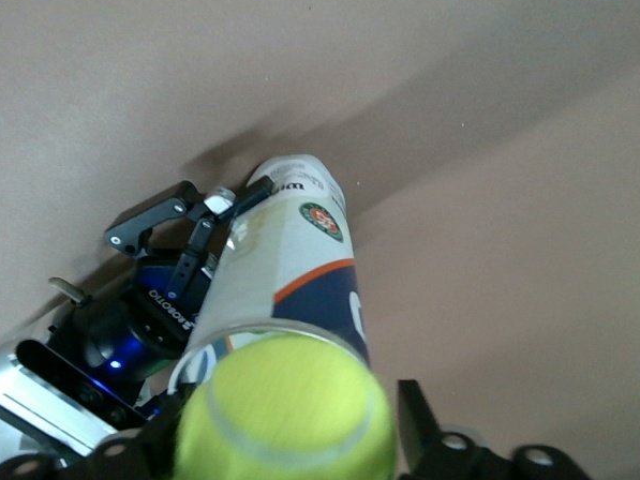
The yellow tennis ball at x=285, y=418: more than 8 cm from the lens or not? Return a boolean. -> True
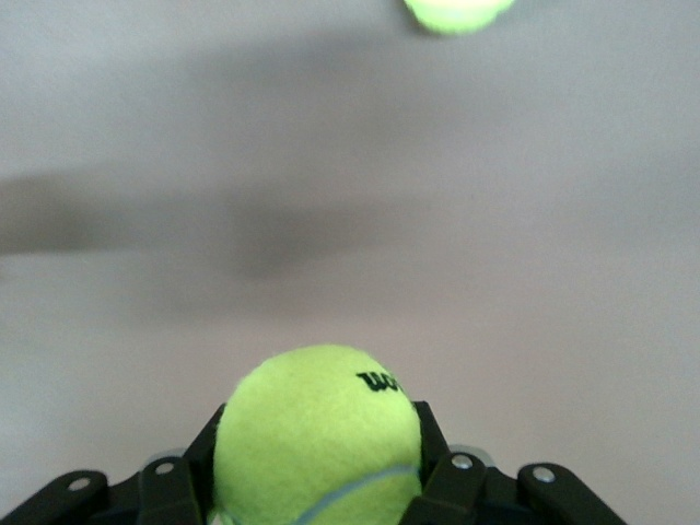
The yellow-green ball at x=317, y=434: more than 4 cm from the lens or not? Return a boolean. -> True
